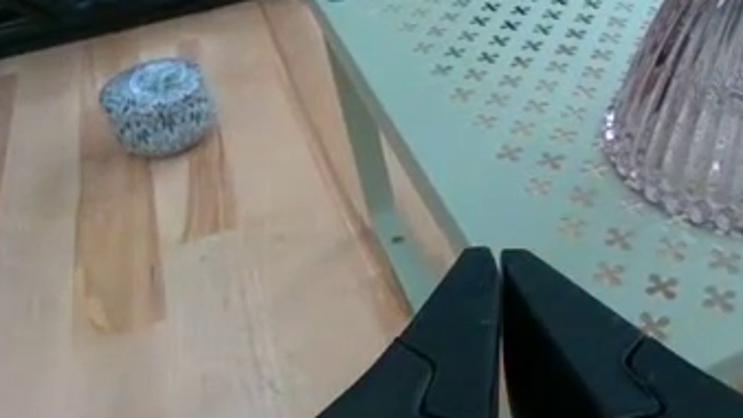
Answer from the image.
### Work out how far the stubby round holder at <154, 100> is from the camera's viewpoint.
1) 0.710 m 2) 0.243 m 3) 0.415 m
3) 0.415 m

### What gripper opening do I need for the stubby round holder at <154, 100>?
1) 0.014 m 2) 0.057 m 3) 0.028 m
2) 0.057 m

